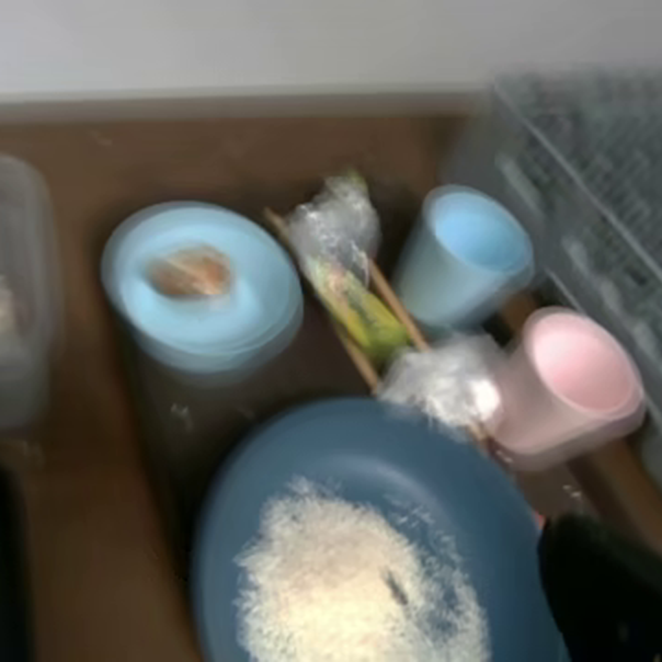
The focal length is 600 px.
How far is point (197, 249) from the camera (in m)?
0.421
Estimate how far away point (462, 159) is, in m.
0.562
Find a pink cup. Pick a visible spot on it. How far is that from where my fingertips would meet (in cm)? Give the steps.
Where the fingertips would meet: at (257, 542), depth ≈ 9.5 cm
Pink cup: at (567, 376), depth ≈ 39.9 cm
Forward = object depth − fingertip depth = 39.9 − 9.5 = 30.4 cm
Right of the fingertips ≈ 20.5 cm
Down from the fingertips ≈ -0.4 cm
Straight-line distance = √(forward² + right² + down²) = √(30.4² + 20.5² + (-0.4)²) = 36.7 cm
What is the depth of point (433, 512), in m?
0.378
